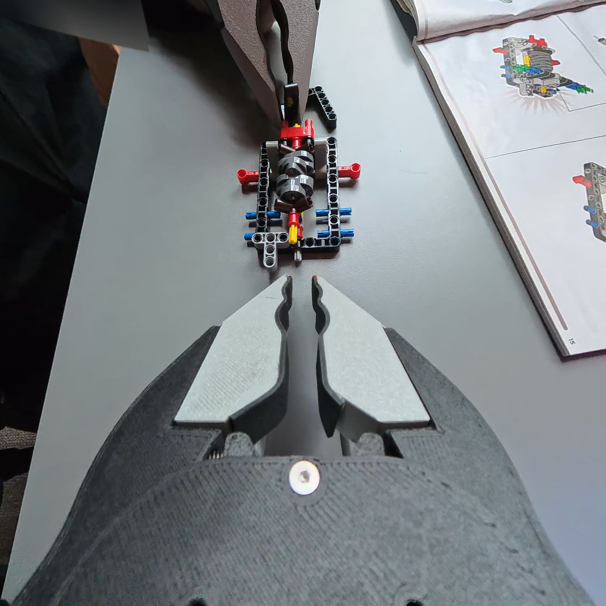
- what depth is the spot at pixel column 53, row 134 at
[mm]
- 205 mm
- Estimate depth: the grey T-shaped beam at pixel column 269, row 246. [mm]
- 157 mm
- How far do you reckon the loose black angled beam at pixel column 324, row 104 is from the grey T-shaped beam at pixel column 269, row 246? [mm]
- 136 mm
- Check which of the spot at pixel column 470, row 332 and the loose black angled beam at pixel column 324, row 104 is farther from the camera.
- The loose black angled beam at pixel column 324, row 104
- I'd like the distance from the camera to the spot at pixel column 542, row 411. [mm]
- 132 mm
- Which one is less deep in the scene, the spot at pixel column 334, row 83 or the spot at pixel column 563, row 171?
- The spot at pixel column 563, row 171
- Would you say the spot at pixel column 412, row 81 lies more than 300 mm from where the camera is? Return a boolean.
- False
